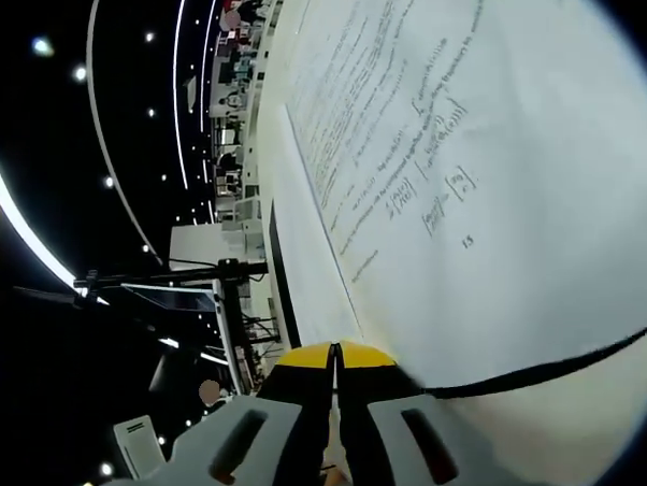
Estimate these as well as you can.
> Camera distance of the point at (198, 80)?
Around 4236 mm.
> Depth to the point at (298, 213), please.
I'd say 206 mm.
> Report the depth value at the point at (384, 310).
Looks like 82 mm.
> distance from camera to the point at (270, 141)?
It's roughly 441 mm from the lens.
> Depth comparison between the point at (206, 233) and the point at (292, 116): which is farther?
That would be the point at (206, 233).
